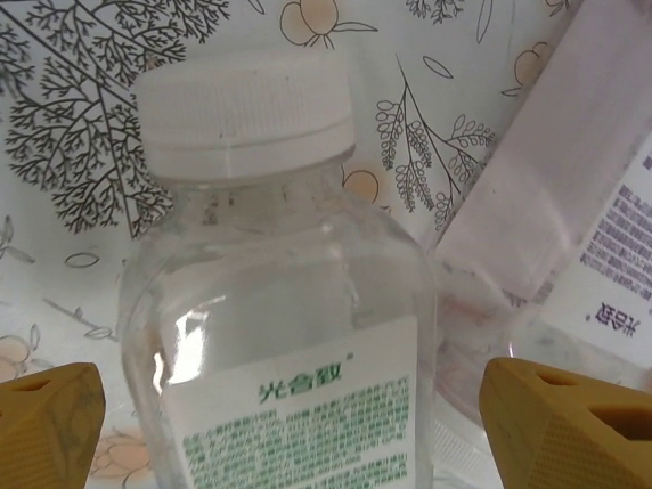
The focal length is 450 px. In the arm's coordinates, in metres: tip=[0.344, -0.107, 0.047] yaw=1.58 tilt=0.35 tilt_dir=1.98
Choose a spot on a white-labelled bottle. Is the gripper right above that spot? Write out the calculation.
White-labelled bottle: at (275, 318)
Where the gripper would land: (291, 382)
Offset right in the image ≈ -0.004 m
Offset up in the image ≈ 0.019 m
Image right, in the arm's axes = (cos(yaw), sin(yaw)) = (cos(1.58), sin(1.58)) = (-0.009, 1.000)
Image up, in the arm's axes = (-sin(yaw), cos(yaw)) = (-1.000, -0.009)
Move = offset right × image right + offset up × image up = -0.004 × (-0.009, 1.000) + 0.019 × (-1.000, -0.009) = (-0.019, -0.004) m
New position = tip + move = (0.344, -0.107) + (-0.019, -0.004) = (0.325, -0.111) m
Length of the move = √((-0.019)² + (-0.004)²) = 0.019 m
Lined up (within 0.02 m)? 0.019 < 0.02, so yes
